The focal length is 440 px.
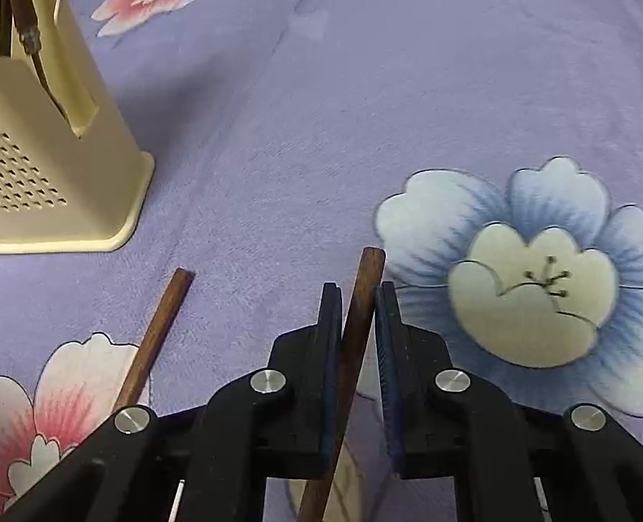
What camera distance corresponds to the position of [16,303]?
0.199 metres

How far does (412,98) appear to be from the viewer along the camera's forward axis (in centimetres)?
21.3

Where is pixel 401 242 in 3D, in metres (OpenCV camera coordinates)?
(0.032, -0.007, 0.175)

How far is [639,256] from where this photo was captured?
5.74 inches

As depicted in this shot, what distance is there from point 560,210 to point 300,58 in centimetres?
17.6

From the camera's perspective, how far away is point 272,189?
20.2 centimetres

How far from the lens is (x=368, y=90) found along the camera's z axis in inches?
8.80

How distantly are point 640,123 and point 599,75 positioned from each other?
0.041 meters

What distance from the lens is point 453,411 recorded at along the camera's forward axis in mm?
77

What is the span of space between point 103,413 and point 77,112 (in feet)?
0.416

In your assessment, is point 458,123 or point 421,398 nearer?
point 421,398

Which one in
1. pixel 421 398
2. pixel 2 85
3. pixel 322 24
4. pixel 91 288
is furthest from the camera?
pixel 322 24

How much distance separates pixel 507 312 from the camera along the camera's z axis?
0.495ft

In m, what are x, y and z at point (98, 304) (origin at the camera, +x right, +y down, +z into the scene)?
(-0.104, 0.024, 0.189)

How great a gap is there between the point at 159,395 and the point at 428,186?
14.2cm

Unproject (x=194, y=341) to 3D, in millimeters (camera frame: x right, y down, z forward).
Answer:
(-51, 33, 171)

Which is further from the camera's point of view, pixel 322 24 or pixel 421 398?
pixel 322 24

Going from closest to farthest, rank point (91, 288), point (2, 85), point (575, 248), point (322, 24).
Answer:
point (2, 85)
point (575, 248)
point (91, 288)
point (322, 24)

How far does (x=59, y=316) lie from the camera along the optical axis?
0.621 ft

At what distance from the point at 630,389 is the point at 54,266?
0.868 feet

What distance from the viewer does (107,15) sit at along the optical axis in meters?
0.363

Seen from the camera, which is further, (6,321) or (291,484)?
(6,321)

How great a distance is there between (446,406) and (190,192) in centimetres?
17.1
